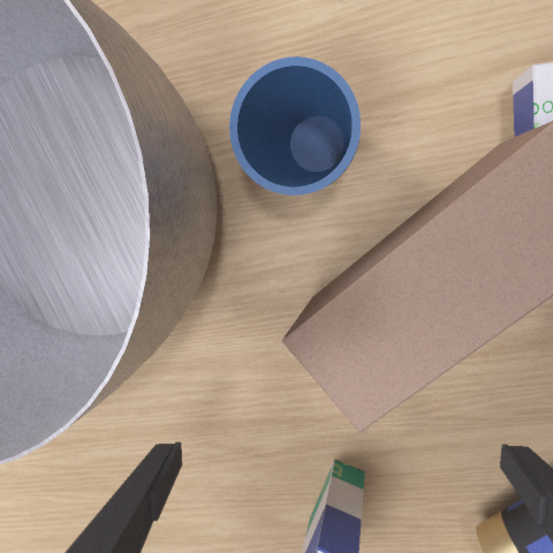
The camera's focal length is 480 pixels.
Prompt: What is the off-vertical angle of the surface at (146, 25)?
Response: 90 deg

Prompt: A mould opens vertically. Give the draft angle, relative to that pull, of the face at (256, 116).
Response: 6 deg

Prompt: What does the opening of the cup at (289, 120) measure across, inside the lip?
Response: 0.04 meters

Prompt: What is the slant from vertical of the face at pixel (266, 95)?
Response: 6 deg

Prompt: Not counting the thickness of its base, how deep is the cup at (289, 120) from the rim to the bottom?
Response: 0.06 meters

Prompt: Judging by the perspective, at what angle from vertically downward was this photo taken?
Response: 16 deg

